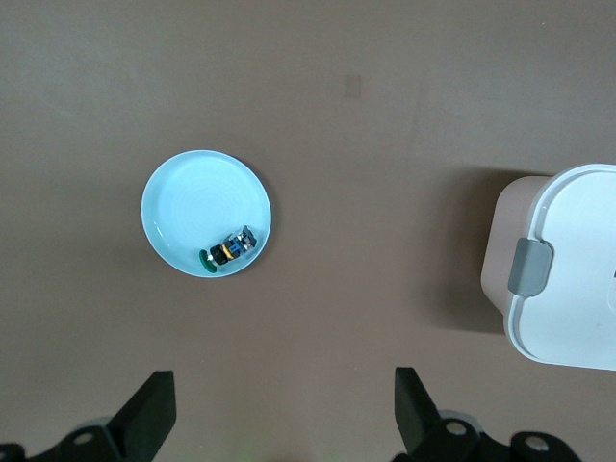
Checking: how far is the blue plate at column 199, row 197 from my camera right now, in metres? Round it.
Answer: I'd say 0.54 m.
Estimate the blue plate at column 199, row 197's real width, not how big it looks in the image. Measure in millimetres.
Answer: Maybe 184 mm.
